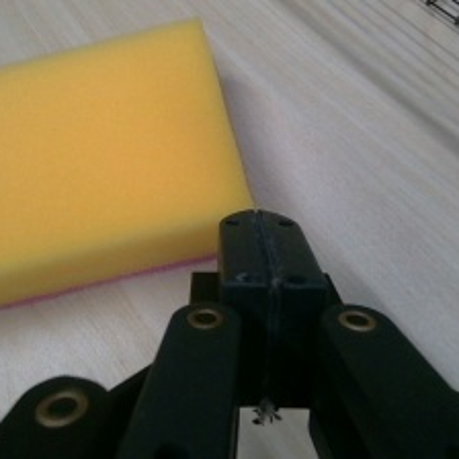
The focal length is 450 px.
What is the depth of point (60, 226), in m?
0.114
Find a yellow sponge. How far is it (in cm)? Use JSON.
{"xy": [52, 181], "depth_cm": 11.9}
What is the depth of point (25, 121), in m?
0.128
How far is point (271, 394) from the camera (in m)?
0.077
